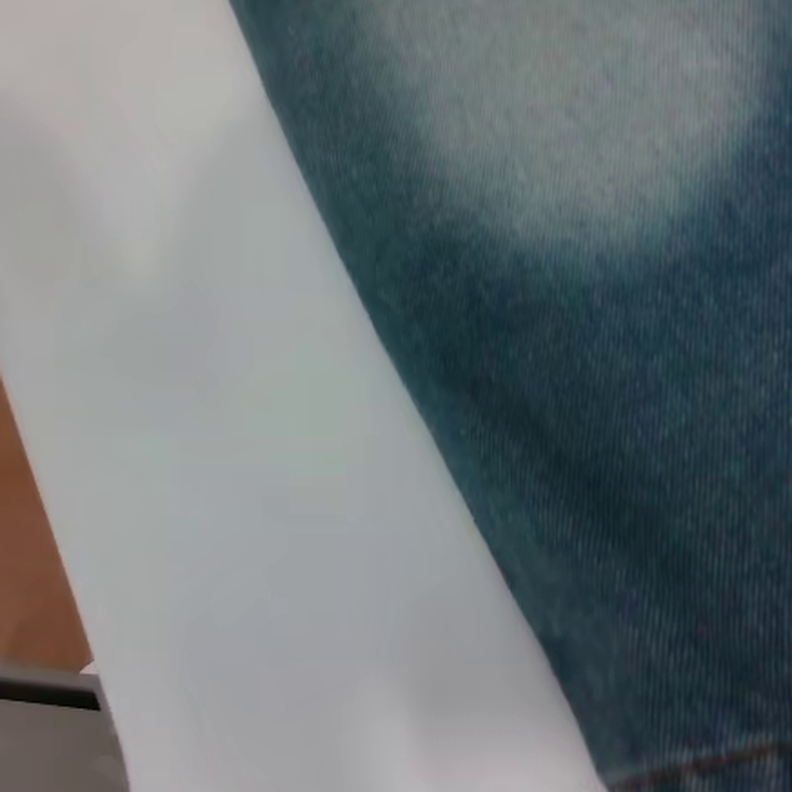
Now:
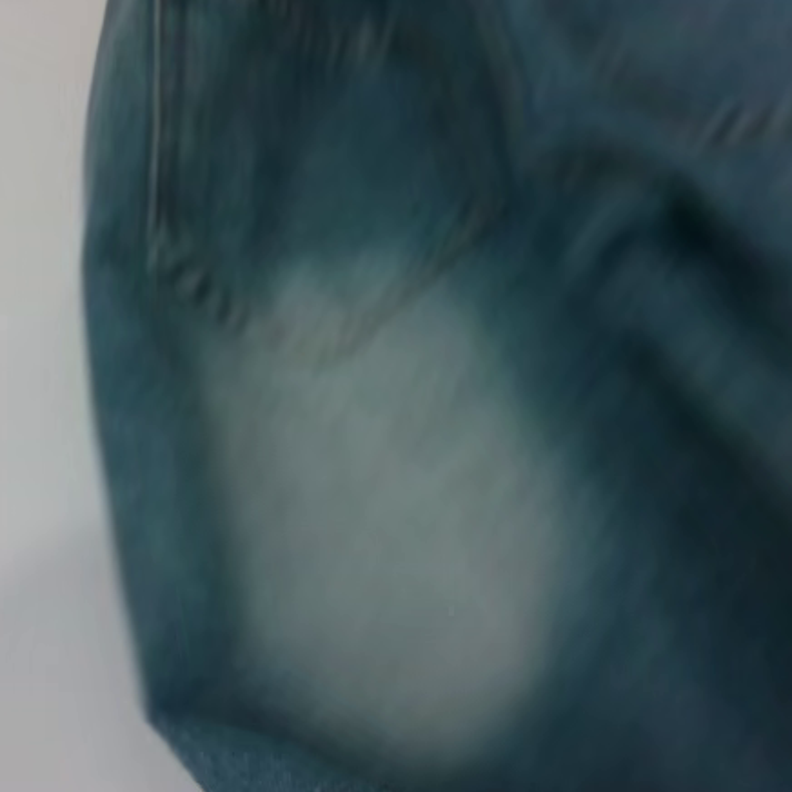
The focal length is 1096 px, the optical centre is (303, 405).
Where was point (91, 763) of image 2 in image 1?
[333, 284]
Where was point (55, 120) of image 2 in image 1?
out of view
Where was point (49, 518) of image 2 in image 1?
[241, 74]
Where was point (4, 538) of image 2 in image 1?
[202, 107]
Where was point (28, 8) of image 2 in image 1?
out of view
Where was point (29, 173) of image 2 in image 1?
out of view
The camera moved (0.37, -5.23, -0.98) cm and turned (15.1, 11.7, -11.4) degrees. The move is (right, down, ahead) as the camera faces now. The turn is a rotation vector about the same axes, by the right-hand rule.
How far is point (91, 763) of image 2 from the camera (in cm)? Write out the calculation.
Same point in image 1: (333, 284)
Lens distortion: small
Corrected for the turn = (333, 284) rotated by (-15.1, -11.7, 11.4) degrees = (102, 560)
Shift in y = 560 − 763 = -203 px
Pixels from centre = 560 − 405 = 155 px
Depth = (focal length × move down − pixels from centre × move ahead) ÷ shift = (1096 × (-5.23) − 155 × (-0.98)) ÷ (-203) = (-5732.08 − (-151.9)) ÷ (-203) = -5580.18 ÷ (-203) = 27.5 cm
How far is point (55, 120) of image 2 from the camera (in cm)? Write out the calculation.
Same point in image 1: out of view, so can't triangulate
Estimated depth ≈ 44.6 cm
